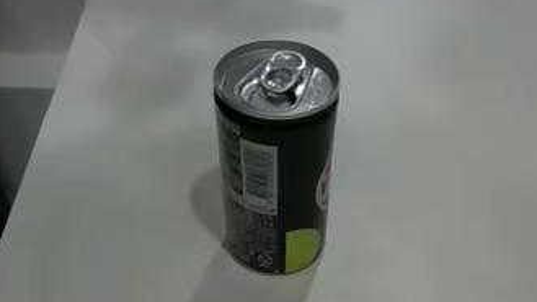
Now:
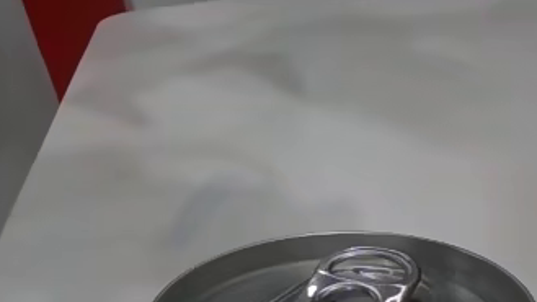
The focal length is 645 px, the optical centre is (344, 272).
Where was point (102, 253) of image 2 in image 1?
[167, 4]
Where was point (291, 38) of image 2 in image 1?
out of view
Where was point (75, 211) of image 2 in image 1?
out of view
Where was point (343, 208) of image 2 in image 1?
[333, 11]
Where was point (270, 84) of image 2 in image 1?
out of view
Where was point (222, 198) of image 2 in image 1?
out of view
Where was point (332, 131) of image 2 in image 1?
out of view
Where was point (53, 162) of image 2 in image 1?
out of view
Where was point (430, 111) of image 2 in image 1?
out of view
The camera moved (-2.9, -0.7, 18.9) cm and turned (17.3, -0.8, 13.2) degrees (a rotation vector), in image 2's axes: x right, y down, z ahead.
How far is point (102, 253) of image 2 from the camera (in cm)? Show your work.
Match in image 1: (167, 4)
Lens distortion: small
With the camera's turn undone = (167, 4) rotated by (-17.3, 0.8, -13.2) degrees = (156, 254)
Shift in x = 156 − 102 = 54 px
Pixels from centre = 156 − 344 = -188 px
Depth = (focal length × move right − pixels from centre × move ahead) / shift = (645 × (-2.9) − (-188) × 18.9) / 54 = (-1870.5 − (-3553.2)) / 54 = 1682.7 / 54 = 31.2 cm
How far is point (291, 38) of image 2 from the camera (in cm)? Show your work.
Match in image 1: out of view, so can't triangulate
Depth by eye ≈ 60.7 cm
